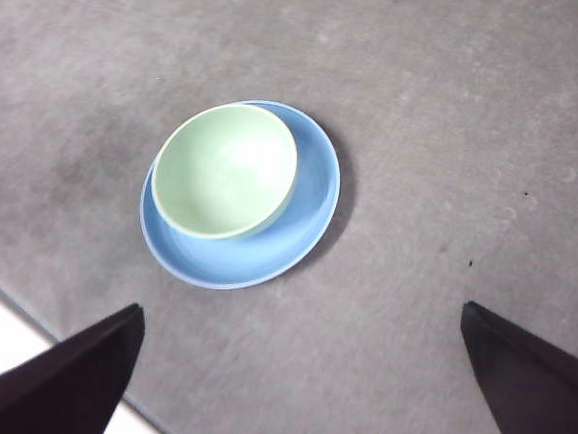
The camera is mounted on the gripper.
The depth of pixel [71, 136] is 51.5 centimeters.
Measured from the camera, pixel [258, 180] is 42.7 centimeters away.
From the viewpoint of this photo, pixel [469, 64] is 43.3 centimeters away.
Of pixel [83, 277] and pixel [476, 281], the one farther from the camera is pixel [83, 277].
The distance of pixel [83, 277] from pixel [206, 358] is about 15.9 centimeters.
From where the picture was taken, pixel [206, 358] is about 38.3 centimeters away.
